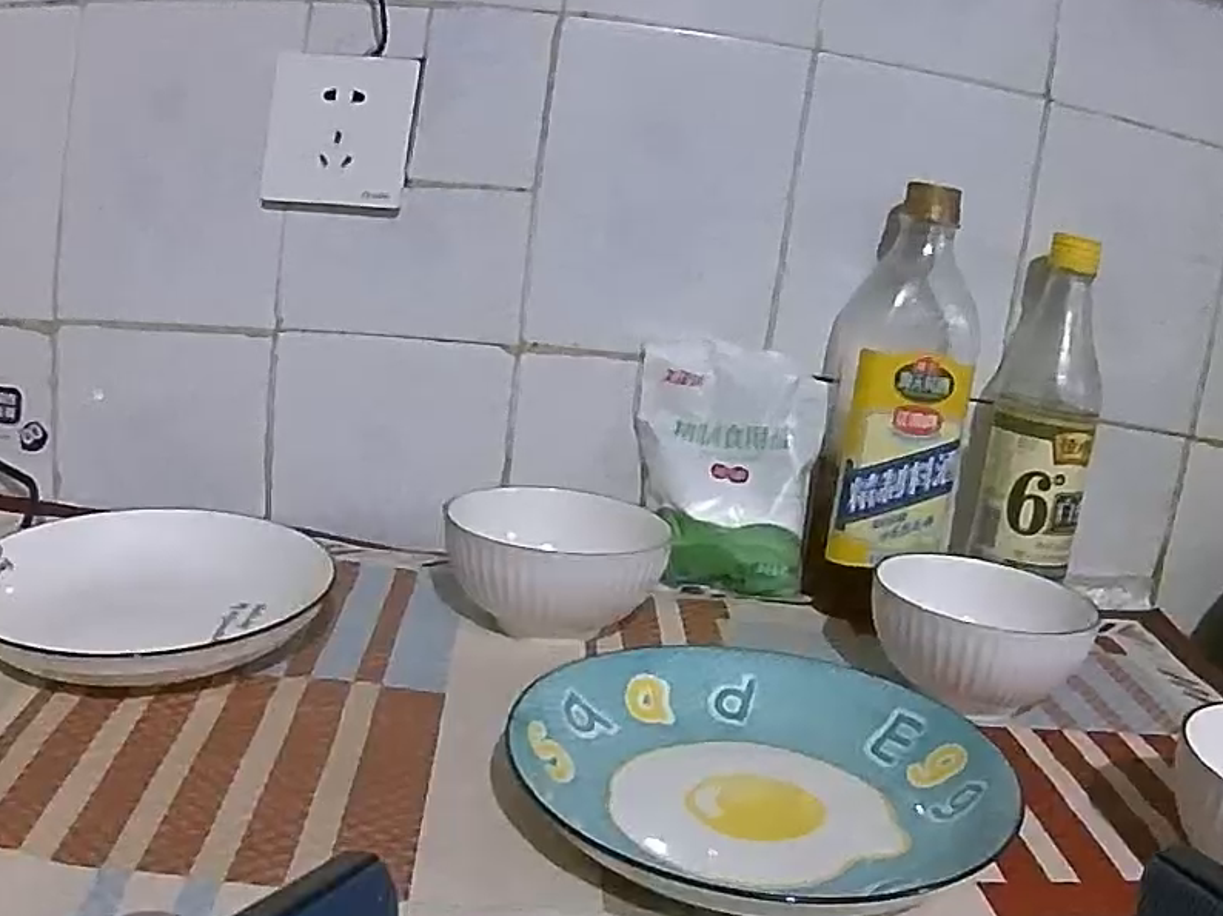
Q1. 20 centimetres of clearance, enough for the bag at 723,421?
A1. yes

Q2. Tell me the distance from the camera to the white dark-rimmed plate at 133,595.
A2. approx. 53.8 centimetres

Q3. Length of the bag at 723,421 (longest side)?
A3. approx. 14.7 centimetres

